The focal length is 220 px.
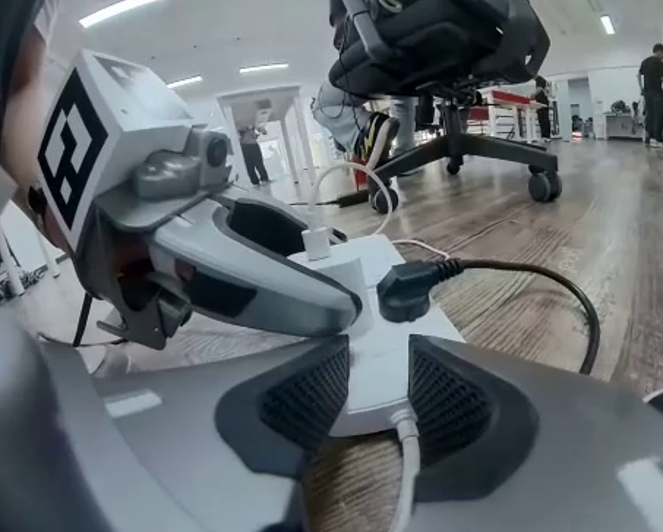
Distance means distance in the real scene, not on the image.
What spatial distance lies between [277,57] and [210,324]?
658.0 cm

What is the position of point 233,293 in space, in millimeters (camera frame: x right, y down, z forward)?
(-38, 11, 87)

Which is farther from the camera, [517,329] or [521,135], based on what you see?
[521,135]

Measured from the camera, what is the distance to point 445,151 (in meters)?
0.502

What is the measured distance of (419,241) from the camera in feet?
1.005

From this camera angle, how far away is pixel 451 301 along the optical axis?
0.175 m

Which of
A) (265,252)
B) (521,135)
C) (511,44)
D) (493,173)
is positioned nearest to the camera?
(265,252)

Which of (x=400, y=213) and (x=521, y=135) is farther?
(x=521, y=135)

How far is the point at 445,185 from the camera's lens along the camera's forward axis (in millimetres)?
629

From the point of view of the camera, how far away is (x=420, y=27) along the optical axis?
0.837 feet

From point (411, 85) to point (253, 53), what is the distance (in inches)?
245.23

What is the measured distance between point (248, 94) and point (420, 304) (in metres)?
1.723

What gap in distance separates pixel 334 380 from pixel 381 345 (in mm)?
36

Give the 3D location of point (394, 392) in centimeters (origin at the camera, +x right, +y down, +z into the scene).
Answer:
(3.0, 6.7, 10.8)

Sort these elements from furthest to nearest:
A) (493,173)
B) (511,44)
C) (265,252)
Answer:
(493,173) > (511,44) > (265,252)

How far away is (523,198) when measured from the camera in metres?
0.345

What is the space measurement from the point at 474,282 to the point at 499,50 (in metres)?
0.482

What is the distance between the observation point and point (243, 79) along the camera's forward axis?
170.30 inches

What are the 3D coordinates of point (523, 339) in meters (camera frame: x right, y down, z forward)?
(0.126, 0.056, 0.114)

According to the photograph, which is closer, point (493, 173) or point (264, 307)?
point (264, 307)

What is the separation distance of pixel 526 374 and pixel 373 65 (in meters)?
0.642

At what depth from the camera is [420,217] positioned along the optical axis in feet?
1.310

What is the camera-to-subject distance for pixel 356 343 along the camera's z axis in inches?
5.13
